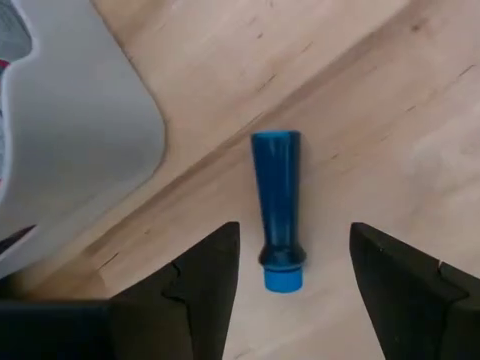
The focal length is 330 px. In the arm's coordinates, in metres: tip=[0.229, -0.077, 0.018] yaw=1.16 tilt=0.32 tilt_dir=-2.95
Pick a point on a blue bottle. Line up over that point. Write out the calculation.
Blue bottle: at (275, 222)
Where the gripper would land: (305, 218)
Offset right in the picture ≈ -0.011 m
Offset up in the picture ≈ 0.001 m
Picture right, in the arm's axes = (cos(yaw), sin(yaw)) = (cos(1.16), sin(1.16)) = (0.399, 0.917)
Picture up, in the arm's axes = (-sin(yaw), cos(yaw)) = (-0.917, 0.399)
Move = offset right × picture right + offset up × picture up = -0.011 × (0.399, 0.917) + 0.001 × (-0.917, 0.399) = (-0.005, -0.010) m
New position = tip + move = (0.229, -0.077) + (-0.005, -0.010) = (0.224, -0.087) m
Length of the move = √((-0.005)² + (-0.010)²) = 0.011 m
Already lined up (within 0.02 m)? 0.011 < 0.02, so yes
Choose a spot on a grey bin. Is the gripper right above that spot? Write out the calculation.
Grey bin: at (76, 131)
Where the gripper would land: (305, 218)
Offset right in the picture ≈ -0.069 m
Offset up in the picture ≈ 0.036 m
Picture right, in the arm's axes = (cos(yaw), sin(yaw)) = (cos(1.16), sin(1.16)) = (0.399, 0.917)
Picture up, in the arm's axes = (-sin(yaw), cos(yaw)) = (-0.917, 0.399)
Move = offset right × picture right + offset up × picture up = -0.069 × (0.399, 0.917) + 0.036 × (-0.917, 0.399) = (-0.061, -0.049) m
New position = tip + move = (0.229, -0.077) + (-0.061, -0.049) = (0.168, -0.126) m
Length of the move = √((-0.061)² + (-0.049)²) = 0.078 m
Lined up (within 0.02 m)? 0.078 ≥ 0.02, so no
